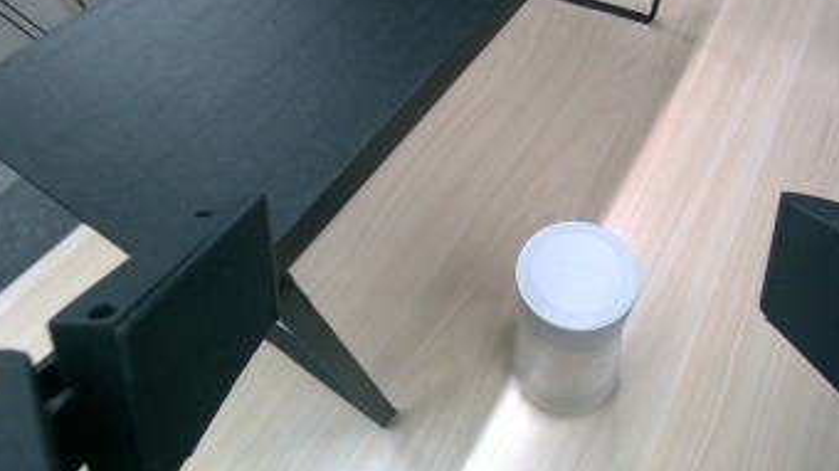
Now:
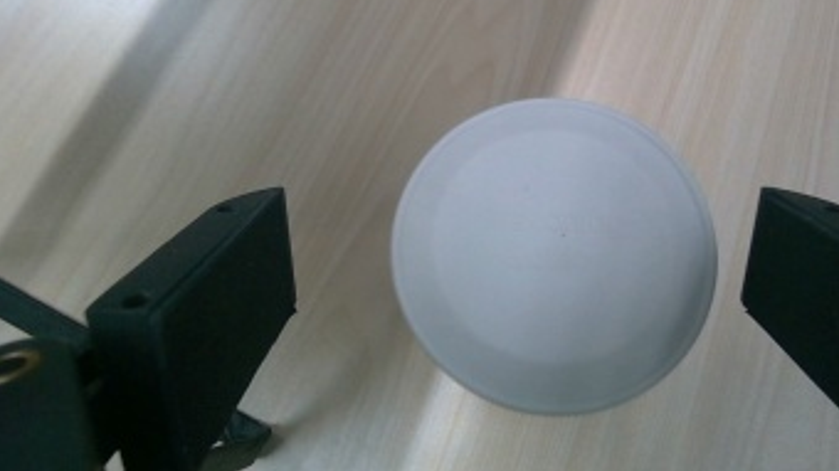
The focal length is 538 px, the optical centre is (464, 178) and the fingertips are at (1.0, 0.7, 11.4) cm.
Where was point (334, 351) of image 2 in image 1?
[439, 370]
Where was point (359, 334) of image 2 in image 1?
[455, 362]
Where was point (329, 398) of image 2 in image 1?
[434, 397]
